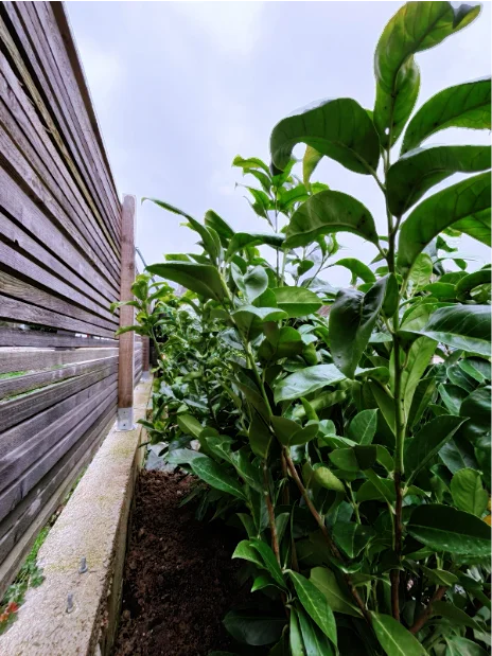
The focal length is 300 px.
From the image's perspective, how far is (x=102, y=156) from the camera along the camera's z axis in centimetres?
222

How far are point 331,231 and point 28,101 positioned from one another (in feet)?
4.30

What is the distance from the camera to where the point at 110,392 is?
241cm

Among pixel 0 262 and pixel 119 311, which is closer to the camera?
pixel 0 262

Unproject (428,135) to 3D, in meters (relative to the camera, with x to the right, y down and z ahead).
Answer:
(0.22, -0.23, 0.36)

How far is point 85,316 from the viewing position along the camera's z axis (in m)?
1.86

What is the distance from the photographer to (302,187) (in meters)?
0.74

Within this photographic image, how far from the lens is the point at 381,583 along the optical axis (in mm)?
588

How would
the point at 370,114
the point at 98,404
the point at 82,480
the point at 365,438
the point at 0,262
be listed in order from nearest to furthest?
the point at 370,114, the point at 365,438, the point at 0,262, the point at 82,480, the point at 98,404

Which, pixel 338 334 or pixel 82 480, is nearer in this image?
pixel 338 334

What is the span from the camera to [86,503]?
1253mm

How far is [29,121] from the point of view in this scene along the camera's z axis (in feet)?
3.54

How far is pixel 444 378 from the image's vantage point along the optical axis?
2.14 ft

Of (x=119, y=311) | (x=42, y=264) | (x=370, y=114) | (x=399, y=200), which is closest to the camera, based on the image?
(x=399, y=200)

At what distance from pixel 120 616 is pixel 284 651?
2.31 ft

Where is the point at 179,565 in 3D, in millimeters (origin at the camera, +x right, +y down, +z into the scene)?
(-242, 869, 1097)

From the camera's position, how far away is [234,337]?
672 millimetres

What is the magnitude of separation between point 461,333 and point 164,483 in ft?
5.97

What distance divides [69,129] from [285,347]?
5.66 feet

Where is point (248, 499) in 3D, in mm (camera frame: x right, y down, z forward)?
(5, 344, 600)

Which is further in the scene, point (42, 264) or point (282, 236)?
point (42, 264)

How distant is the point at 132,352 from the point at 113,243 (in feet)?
3.08

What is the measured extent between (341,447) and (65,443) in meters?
1.44
